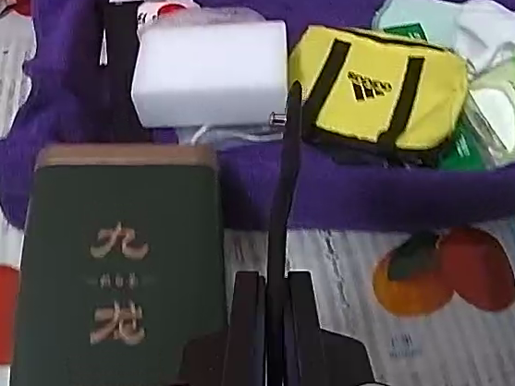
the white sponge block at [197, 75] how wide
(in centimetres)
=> Somewhere near 5.4 centimetres.
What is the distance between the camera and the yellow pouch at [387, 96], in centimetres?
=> I'd say 31.4 centimetres.
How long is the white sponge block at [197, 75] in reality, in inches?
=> Probably 3.1 inches.
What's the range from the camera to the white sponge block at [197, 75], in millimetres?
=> Around 284 millimetres.
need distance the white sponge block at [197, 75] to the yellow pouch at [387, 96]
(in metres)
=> About 0.107 metres.
